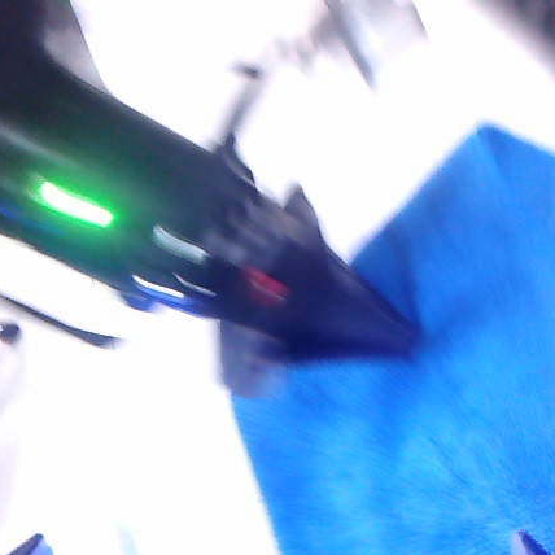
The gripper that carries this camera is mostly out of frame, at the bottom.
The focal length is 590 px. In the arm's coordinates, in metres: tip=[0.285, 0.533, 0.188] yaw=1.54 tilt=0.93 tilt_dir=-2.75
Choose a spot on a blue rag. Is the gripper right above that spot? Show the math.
Blue rag: at (401, 467)
Where the gripper would land: (502, 507)
Error right in the image ≈ -0.037 m
Error up in the image ≈ 0.013 m
Image right, in the arm's axes = (cos(yaw), sin(yaw)) = (cos(1.54), sin(1.54)) = (0.031, 1.000)
Image up, in the arm's axes = (-sin(yaw), cos(yaw)) = (-1.000, 0.031)
Move = error right × image right + error up × image up = -0.037 × (0.031, 1.000) + 0.013 × (-1.000, 0.031) = (-0.014, -0.037) m
Target = tip + move = (0.285, 0.533) + (-0.014, -0.037) = (0.271, 0.496) m
Distance to move = √((-0.014)² + (-0.037)²) = 0.040 m
Lined up (within 0.02 m)? 0.040 ≥ 0.02, so no
